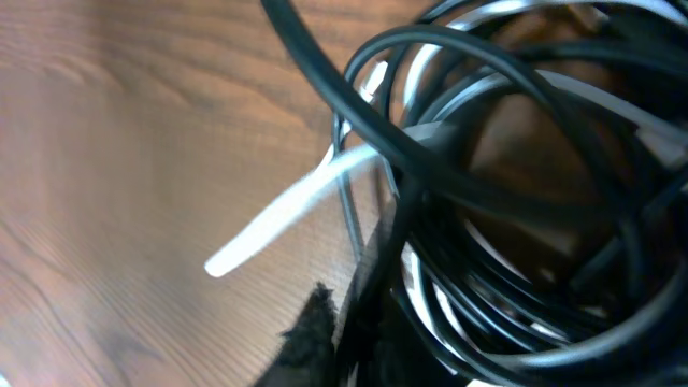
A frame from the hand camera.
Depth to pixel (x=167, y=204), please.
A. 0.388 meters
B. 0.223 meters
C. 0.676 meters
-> B.
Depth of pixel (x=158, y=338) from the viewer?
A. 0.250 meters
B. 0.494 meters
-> A.
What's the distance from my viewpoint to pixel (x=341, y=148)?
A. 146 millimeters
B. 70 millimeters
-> A.
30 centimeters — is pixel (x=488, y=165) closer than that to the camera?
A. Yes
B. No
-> A.
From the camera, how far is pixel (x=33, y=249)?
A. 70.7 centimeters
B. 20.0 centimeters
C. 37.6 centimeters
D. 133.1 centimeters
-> C.
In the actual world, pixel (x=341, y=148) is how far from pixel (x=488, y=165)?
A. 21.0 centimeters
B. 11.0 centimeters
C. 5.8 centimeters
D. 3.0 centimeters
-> C.
